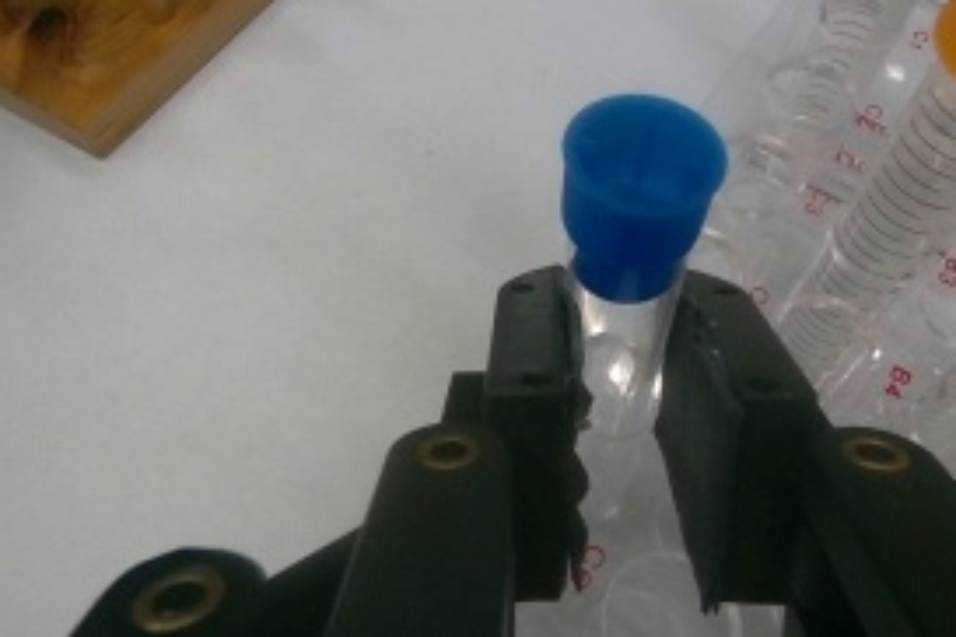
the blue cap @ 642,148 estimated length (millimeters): 19
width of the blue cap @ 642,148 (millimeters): 11
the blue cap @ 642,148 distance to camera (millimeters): 63
